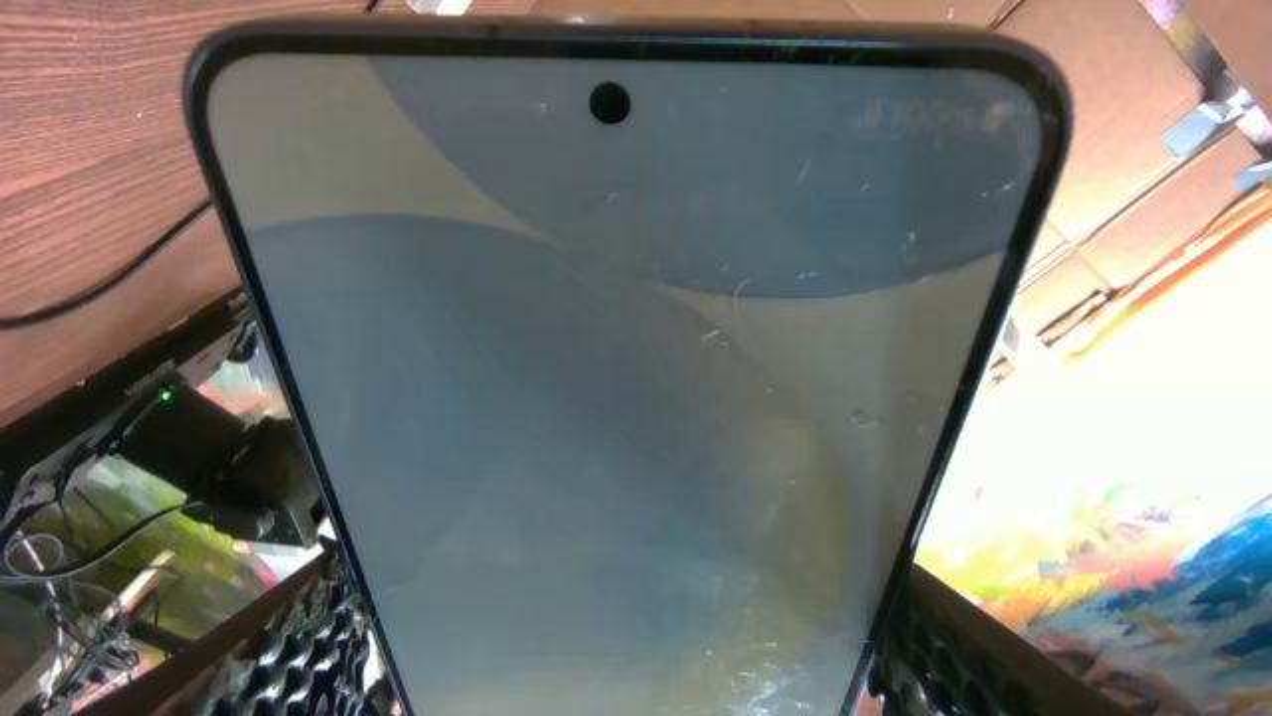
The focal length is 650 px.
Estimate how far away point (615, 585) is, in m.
0.09
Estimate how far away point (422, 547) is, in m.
0.08
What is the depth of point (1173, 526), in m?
1.24
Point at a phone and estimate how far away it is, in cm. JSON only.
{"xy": [633, 249], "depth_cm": 6.1}
